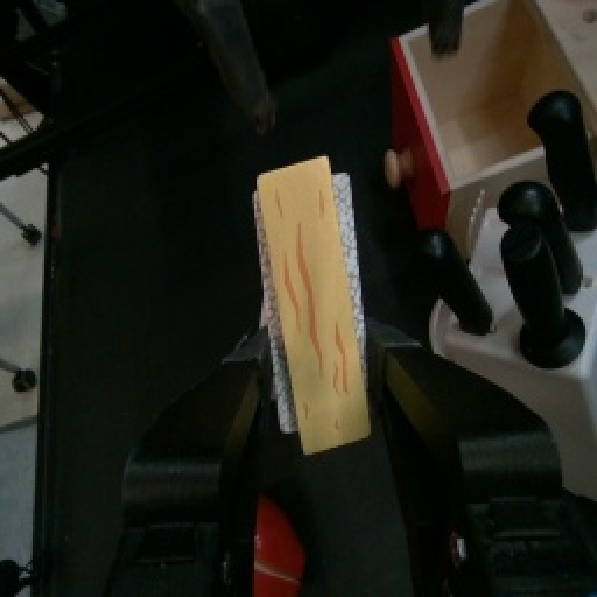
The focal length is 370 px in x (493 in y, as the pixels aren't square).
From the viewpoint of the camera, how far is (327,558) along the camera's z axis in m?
0.237

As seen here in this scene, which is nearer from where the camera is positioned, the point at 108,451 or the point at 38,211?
the point at 108,451

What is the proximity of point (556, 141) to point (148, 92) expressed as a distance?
1.341 ft

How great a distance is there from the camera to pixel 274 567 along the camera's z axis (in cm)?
21.7

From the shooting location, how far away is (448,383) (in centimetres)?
9.2

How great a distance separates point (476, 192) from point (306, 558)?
0.205 meters

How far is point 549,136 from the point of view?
0.460ft

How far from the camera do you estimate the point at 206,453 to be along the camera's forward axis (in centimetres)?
7.4

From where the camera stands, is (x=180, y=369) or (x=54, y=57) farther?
(x=54, y=57)

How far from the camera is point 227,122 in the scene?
391 millimetres

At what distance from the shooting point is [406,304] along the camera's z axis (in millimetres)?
284

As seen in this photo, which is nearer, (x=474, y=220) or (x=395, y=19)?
(x=474, y=220)

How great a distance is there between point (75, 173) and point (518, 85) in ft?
1.472

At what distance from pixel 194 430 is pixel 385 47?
391 mm

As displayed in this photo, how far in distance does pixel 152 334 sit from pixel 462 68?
0.997 ft

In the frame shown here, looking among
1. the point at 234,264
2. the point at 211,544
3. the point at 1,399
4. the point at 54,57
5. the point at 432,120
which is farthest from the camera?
the point at 1,399

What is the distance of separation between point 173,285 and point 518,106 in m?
0.319

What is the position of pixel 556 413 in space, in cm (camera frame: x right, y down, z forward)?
(11.5, 4.0, 16.3)

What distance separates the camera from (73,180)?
0.408 metres

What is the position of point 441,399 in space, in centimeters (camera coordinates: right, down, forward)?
(3.3, 1.8, 8.6)

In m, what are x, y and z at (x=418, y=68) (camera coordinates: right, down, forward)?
(0.090, -0.130, 0.276)

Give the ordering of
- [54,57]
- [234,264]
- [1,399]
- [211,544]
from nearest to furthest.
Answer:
[211,544], [234,264], [54,57], [1,399]

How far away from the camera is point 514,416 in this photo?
0.255 ft
